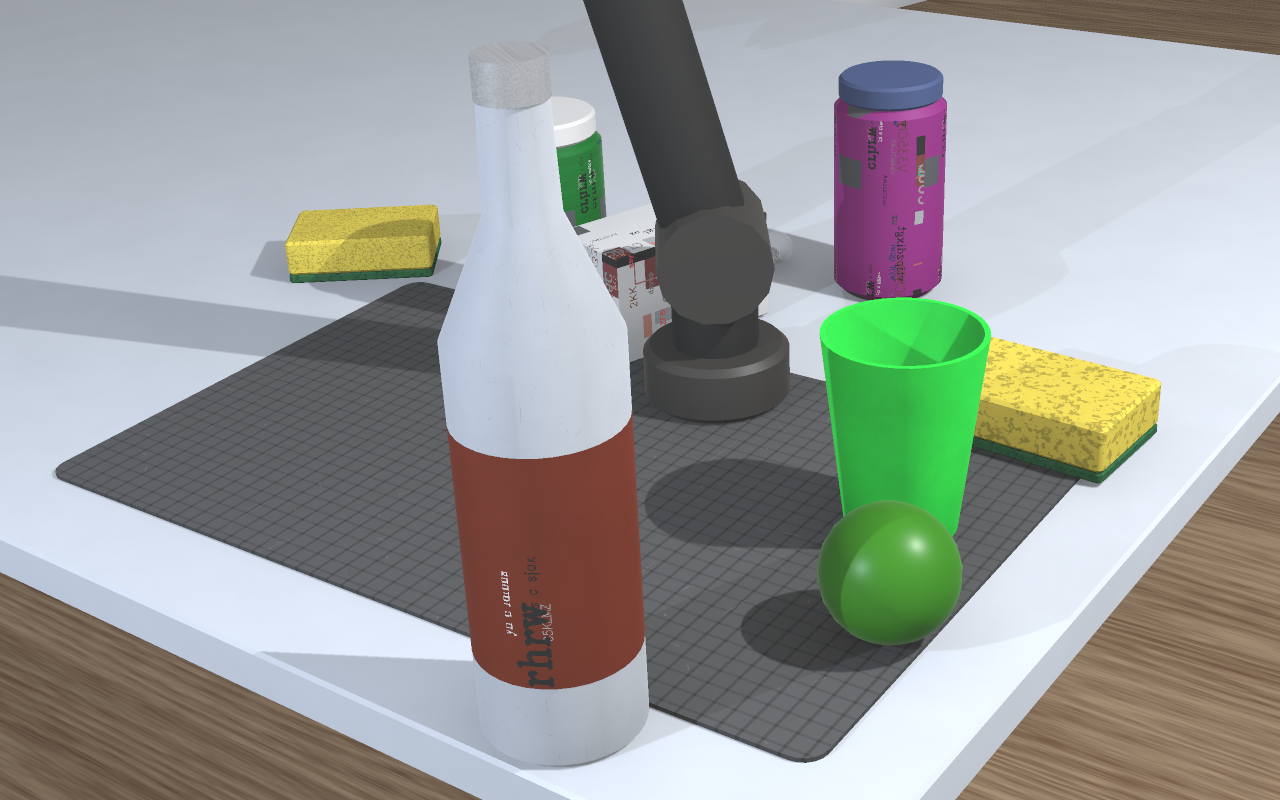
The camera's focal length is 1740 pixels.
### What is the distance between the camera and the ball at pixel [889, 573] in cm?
77.3 cm.

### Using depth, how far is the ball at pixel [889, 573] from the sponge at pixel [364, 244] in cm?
58.5 cm.

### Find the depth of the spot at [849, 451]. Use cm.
86.8 cm.

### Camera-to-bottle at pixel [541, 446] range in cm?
67.5 cm.

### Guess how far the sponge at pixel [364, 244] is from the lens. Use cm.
123.5 cm.

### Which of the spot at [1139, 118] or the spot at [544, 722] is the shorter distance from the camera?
The spot at [544, 722].

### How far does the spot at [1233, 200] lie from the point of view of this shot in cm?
130.3 cm.

